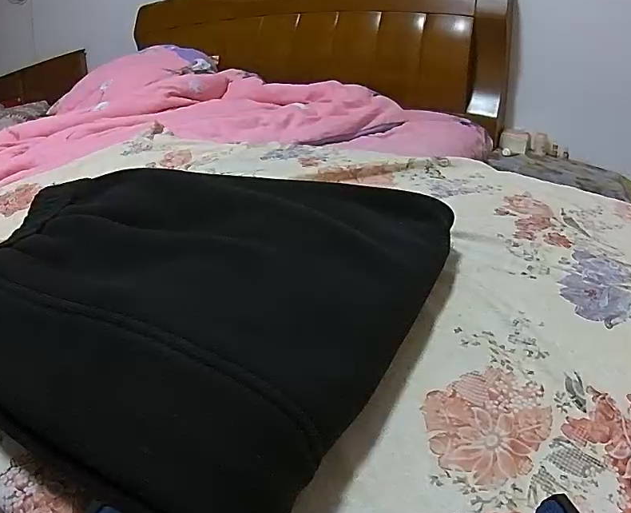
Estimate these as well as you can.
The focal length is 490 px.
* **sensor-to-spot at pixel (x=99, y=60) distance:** 2.60 meters
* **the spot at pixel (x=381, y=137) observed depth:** 1.28 meters
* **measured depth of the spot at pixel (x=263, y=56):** 1.94 meters
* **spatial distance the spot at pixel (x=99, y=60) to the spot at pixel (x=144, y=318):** 2.98 meters
